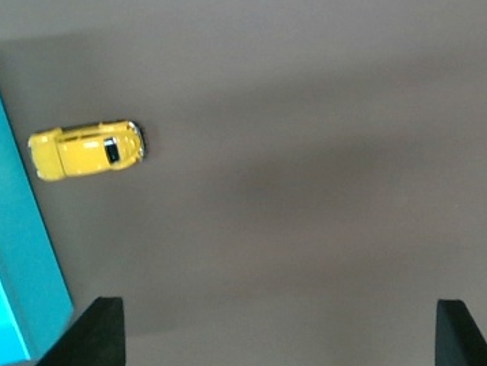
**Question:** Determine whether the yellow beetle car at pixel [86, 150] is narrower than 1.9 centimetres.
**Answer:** nope

